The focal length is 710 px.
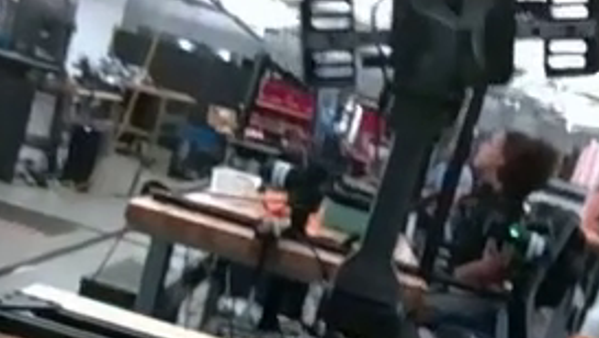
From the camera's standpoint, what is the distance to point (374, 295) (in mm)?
704

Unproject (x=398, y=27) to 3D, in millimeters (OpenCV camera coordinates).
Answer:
(59, -82, 426)

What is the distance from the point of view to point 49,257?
4074 mm

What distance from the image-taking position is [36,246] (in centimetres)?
425.7

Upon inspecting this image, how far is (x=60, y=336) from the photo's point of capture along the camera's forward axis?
0.76 meters

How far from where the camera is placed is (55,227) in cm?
476.4

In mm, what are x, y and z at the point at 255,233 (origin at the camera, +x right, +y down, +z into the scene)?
(-108, 167, 1816)

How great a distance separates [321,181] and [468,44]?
1.66 meters

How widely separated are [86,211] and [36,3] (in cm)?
158.7

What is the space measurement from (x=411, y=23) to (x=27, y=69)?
5.57 m

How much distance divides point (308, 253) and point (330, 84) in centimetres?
133.0

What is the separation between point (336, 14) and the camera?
0.45 meters

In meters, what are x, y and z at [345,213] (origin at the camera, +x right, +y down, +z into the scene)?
(0.147, 0.143, 2.224)

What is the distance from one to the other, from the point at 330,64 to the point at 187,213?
141.1 centimetres

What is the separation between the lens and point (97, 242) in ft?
15.21

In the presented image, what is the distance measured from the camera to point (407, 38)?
42.7cm

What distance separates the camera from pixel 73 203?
5.49 m
